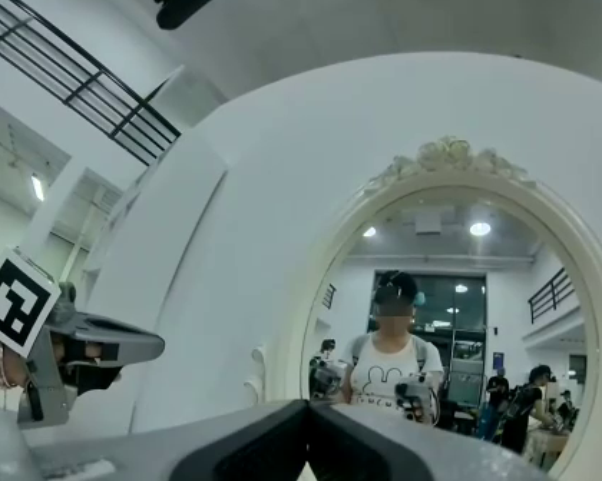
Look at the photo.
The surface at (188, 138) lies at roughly 86.8 centimetres from the camera.
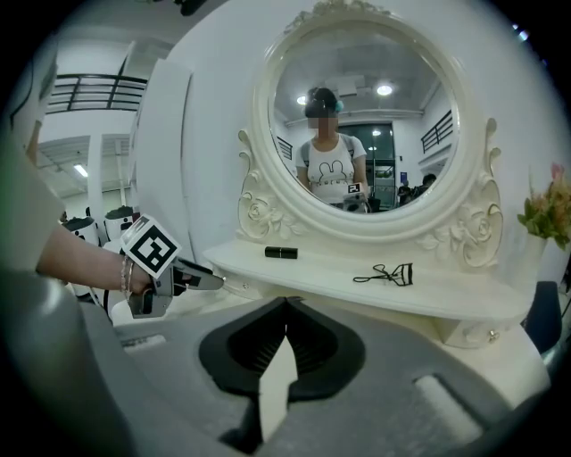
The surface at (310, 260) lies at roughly 27.9 centimetres from the camera.
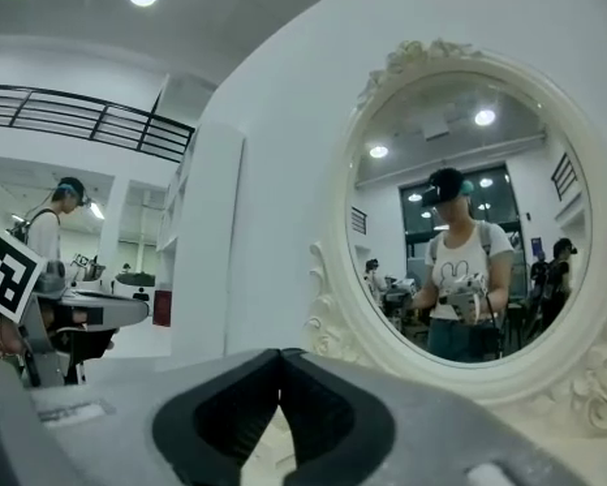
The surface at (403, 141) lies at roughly 40.9 centimetres from the camera.
